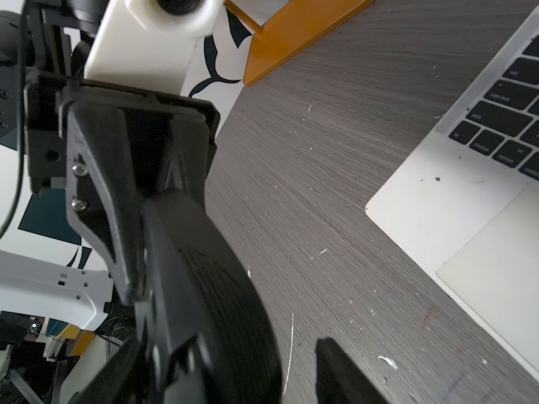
**Question:** If the hand keeps moving straight where it points, how far until the fingertips are level with the laptop seen at (519, 205)?
**Answer:** Projected onto the approach axis, the distance from the fingertips to the laptop seen at (519, 205) comes to 11.5 centimetres.

**Question:** how much do we shift the wrist sideways to center the fingers on the laptop seen at (519, 205)
**Answer:** The arm's lateral step to align the jaws with the laptop seen at (519, 205) is 20.0 centimetres to the right.

